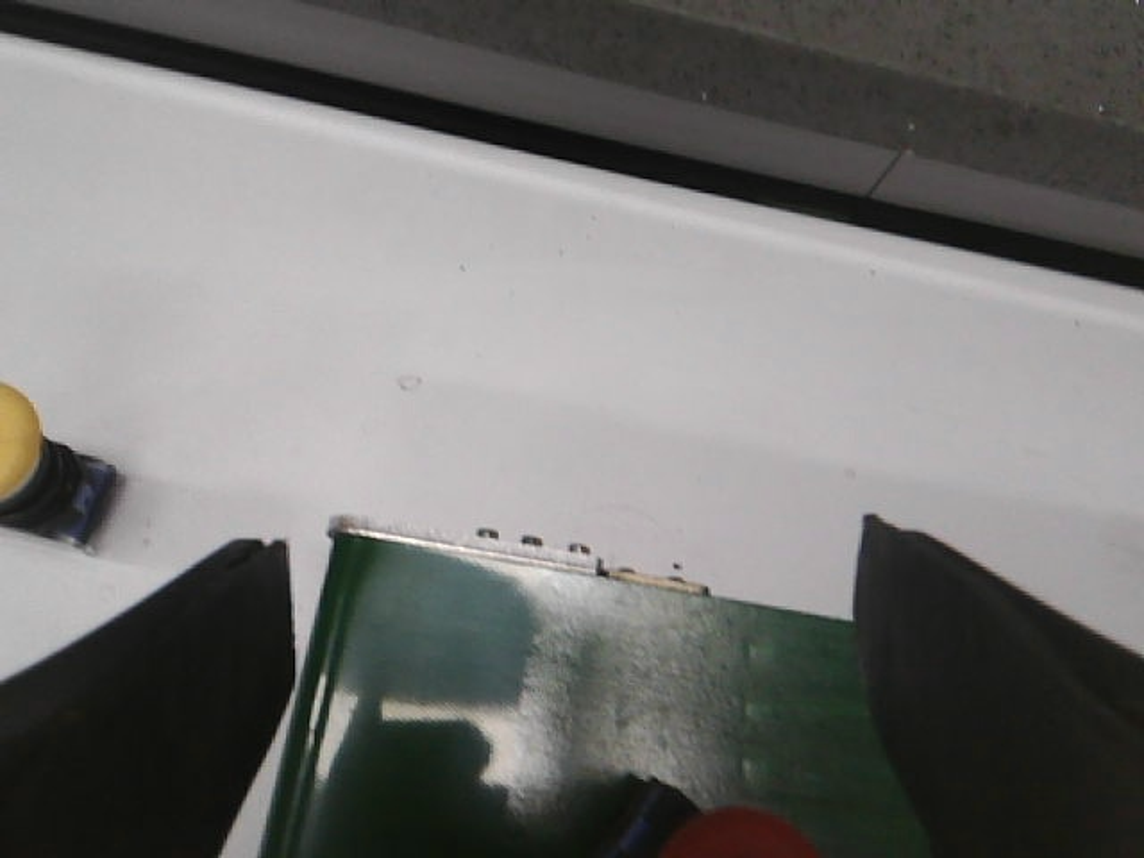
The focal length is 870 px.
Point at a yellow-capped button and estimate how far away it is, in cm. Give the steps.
Position in the image: (22, 437)
Edge pixels: (21, 394), (21, 488)
Size in pixels = 488 - 394 = 94 px
Actual size ≈ 2.7 cm
Depth = focal length * actual size / size in pixels = 870 * 2.7 / 94 = 25.0 cm
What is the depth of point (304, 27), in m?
0.355
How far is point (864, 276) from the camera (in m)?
0.393
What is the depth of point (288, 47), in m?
0.369
